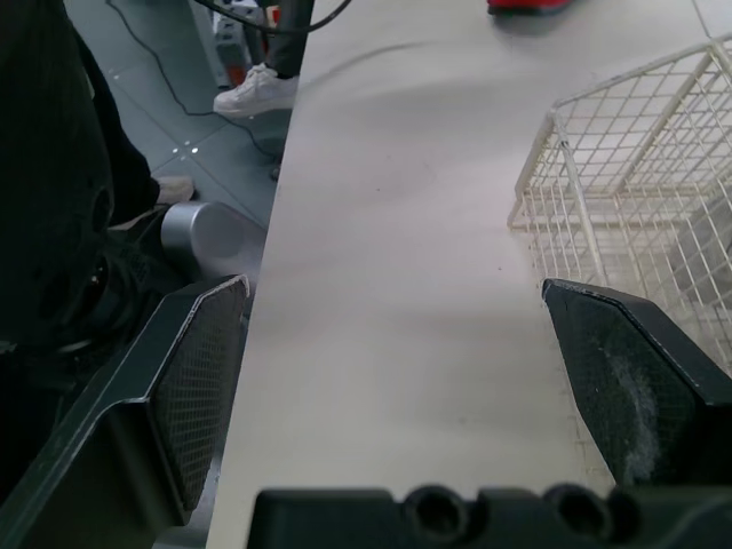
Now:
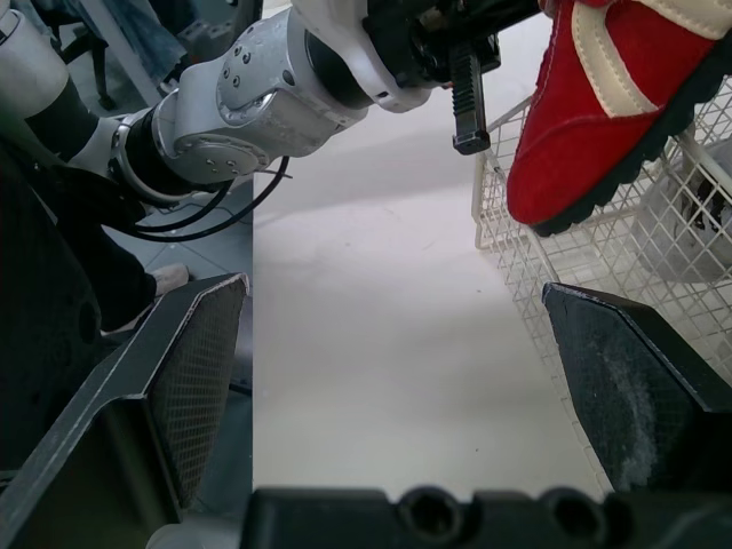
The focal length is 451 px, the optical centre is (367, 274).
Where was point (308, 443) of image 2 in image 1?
[297, 378]
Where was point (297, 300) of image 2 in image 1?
[315, 234]
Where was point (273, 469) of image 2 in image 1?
[257, 395]
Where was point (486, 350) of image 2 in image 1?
[497, 329]
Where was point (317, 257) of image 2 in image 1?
[344, 196]
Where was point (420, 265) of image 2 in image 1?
[448, 229]
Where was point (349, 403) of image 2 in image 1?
[346, 348]
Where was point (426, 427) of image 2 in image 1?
[419, 390]
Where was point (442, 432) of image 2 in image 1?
[434, 399]
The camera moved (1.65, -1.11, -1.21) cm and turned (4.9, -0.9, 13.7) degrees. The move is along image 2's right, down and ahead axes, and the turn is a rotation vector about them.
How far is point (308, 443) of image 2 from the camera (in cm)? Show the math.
Match in image 1: (297, 378)
Lens distortion: small
With the camera's turn undone = (297, 378) rotated by (-4.9, 0.9, -13.7) degrees = (334, 432)
Disparity in x = 334 - 308 = 26 px
Pixels from centre = 334 - 367 = -33 px
Depth = (focal length · move right - pixels from centre · move ahead) / disparity = (451 · 1.65 - (-33) · (-1.21)) / 26 = (744.15 - 39.93) / 26 = 704.22 / 26 = 27.1 cm
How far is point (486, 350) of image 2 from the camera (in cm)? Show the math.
Match in image 1: (497, 329)
Lens distortion: small
With the camera's turn undone = (497, 329) rotated by (-4.9, 0.9, -13.7) degrees = (520, 335)
Disparity in x = 520 - 486 = 34 px
Pixels from centre = 520 - 367 = 153 px
Depth = (focal length · move right - pixels from centre · move ahead) / disparity = (451 · 1.65 - 153 · (-1.21)) / 34 = (744.15 - (-185.13)) / 34 = 929.28 / 34 = 27.3 cm
